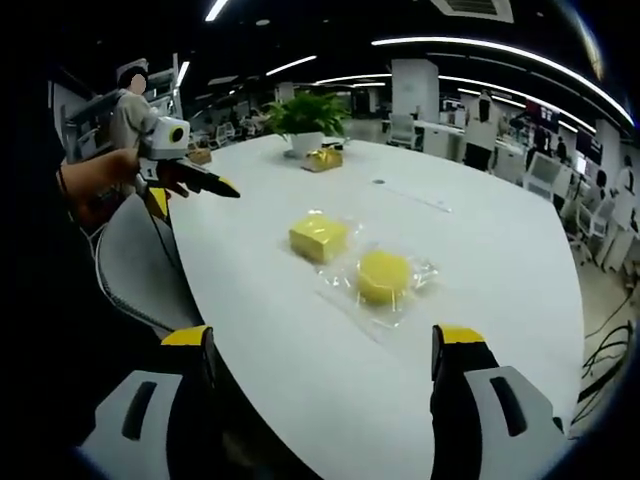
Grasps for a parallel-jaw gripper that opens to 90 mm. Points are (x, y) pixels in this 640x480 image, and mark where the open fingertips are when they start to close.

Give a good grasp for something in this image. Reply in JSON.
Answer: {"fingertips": [[352, 275], [411, 285]]}

